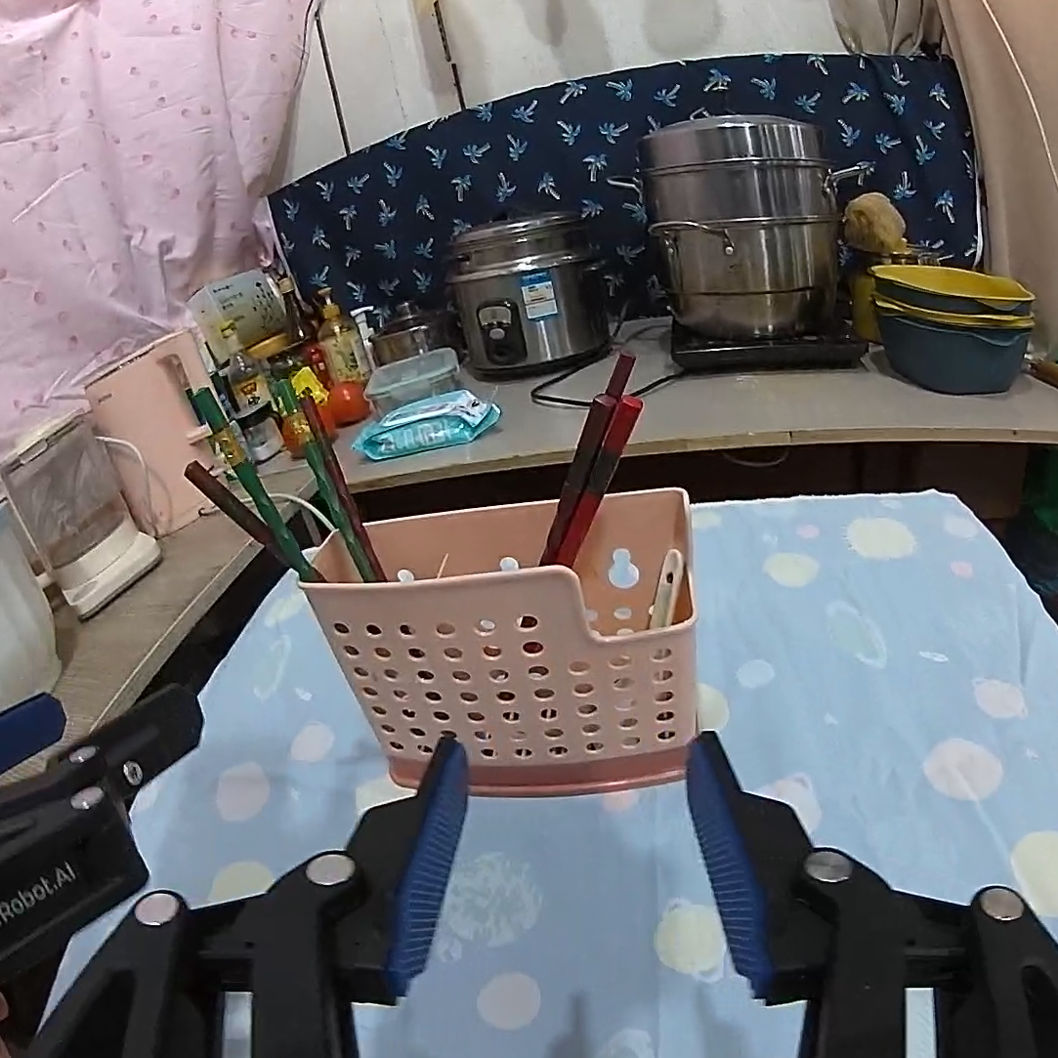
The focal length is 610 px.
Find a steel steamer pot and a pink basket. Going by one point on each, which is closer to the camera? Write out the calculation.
Steel steamer pot: pixel (739, 195), depth ~ 64.1 cm
Pink basket: pixel (543, 667), depth ~ 28.3 cm
Depths: 28.3 < 64.1
Answer: pink basket
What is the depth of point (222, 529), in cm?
63.4
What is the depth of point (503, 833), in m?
0.309
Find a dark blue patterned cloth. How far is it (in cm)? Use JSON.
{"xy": [364, 226], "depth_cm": 104.9}
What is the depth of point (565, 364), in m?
0.921
